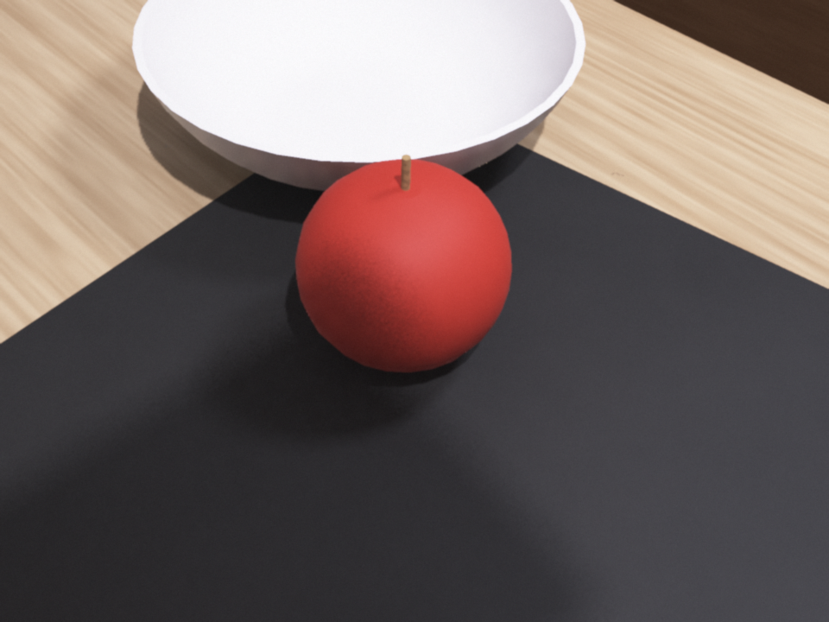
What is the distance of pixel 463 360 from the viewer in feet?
0.985

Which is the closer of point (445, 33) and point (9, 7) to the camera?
point (445, 33)

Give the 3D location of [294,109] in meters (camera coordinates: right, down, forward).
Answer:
(-0.046, -0.077, 0.383)

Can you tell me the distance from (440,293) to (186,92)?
152 mm

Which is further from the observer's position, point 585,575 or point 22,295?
point 22,295

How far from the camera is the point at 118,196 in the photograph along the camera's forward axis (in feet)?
1.149

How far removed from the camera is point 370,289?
0.849 feet

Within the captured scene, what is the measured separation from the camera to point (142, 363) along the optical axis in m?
0.297

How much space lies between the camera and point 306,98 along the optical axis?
388mm

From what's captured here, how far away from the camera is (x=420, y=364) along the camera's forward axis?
0.903 ft

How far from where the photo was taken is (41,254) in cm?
32.9

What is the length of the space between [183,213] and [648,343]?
0.533ft

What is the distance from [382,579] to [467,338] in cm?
6.8

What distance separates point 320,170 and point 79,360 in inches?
3.61

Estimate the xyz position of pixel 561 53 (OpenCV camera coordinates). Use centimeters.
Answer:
(5.3, -9.3, 36.1)

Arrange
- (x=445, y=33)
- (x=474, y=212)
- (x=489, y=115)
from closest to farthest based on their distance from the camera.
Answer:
(x=474, y=212) → (x=489, y=115) → (x=445, y=33)

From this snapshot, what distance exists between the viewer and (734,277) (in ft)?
1.078
